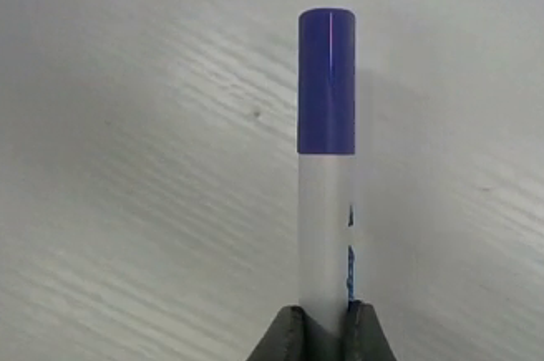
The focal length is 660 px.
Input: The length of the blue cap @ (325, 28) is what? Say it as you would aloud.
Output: three centimetres
